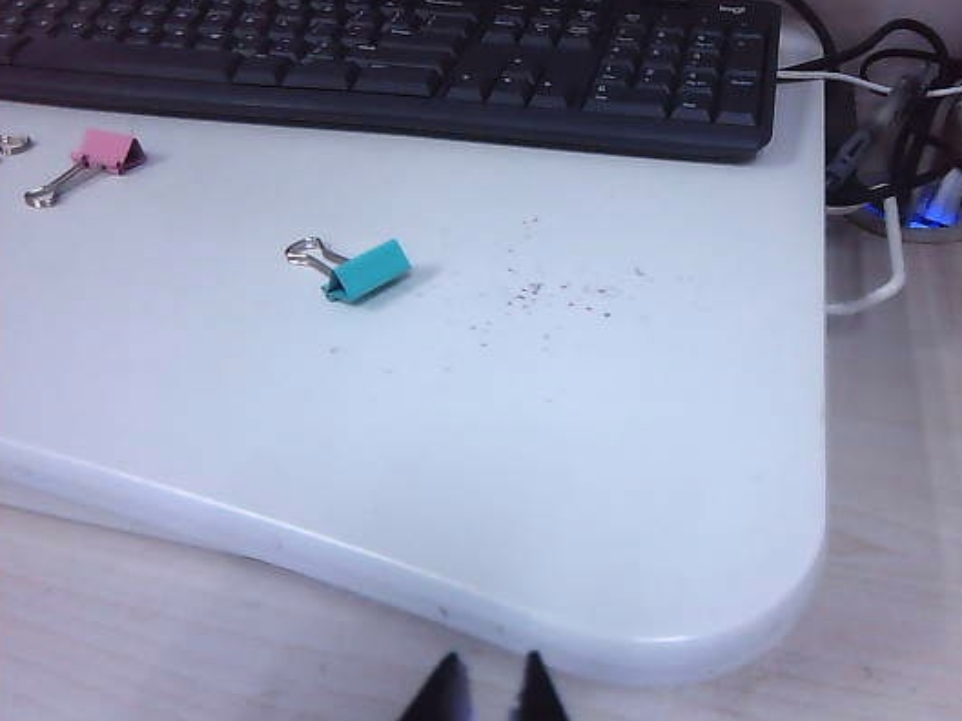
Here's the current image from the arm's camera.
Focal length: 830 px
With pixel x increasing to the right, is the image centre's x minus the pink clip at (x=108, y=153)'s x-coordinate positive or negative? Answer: positive
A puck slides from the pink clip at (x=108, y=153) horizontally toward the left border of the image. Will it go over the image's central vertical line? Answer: no
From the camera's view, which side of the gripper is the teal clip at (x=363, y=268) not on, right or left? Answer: right
